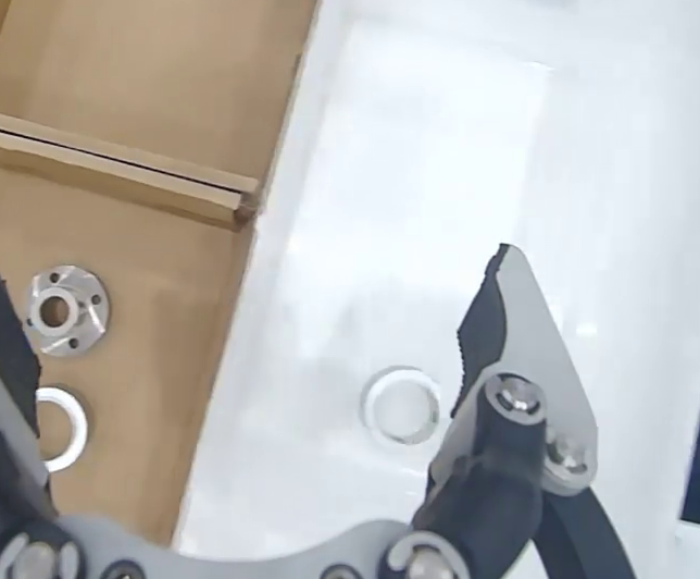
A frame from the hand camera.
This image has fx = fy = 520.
Which would the camera see as farther away: pixel (70, 109) or pixel (572, 195)?
(a) pixel (70, 109)
(b) pixel (572, 195)
Answer: b
Depth of the cardboard box @ (162, 0) from the viewer?
(a) 54.9 centimetres
(b) 30.8 centimetres
Answer: b
Please report how much more distance separates the camera from pixel (461, 45) than from pixel (76, 38).
(a) 4.5 centimetres
(b) 2.6 centimetres
(c) 13.9 centimetres
(d) 8.0 centimetres
Answer: a
